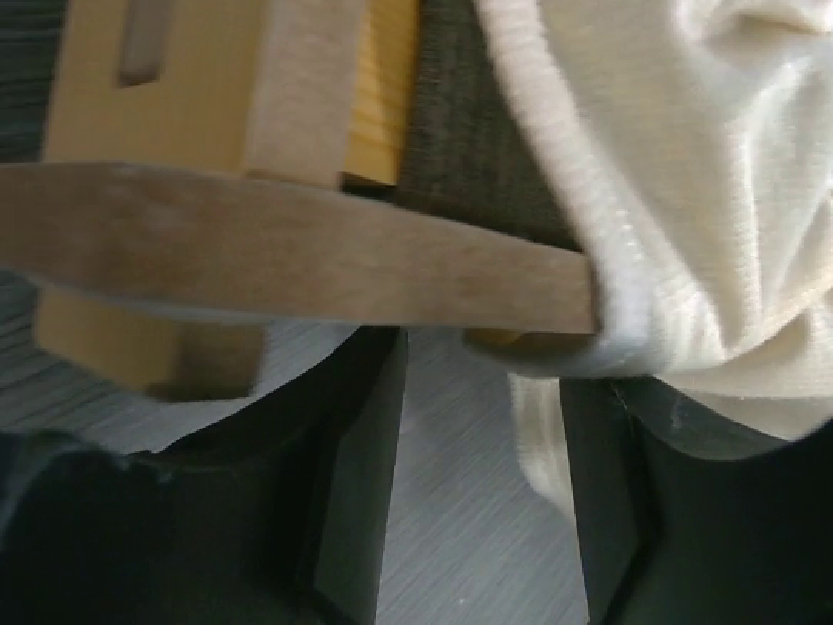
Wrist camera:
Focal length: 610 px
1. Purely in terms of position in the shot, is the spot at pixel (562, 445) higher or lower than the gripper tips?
lower
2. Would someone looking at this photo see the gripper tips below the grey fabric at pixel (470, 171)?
yes
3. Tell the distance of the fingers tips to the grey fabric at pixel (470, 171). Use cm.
6.2
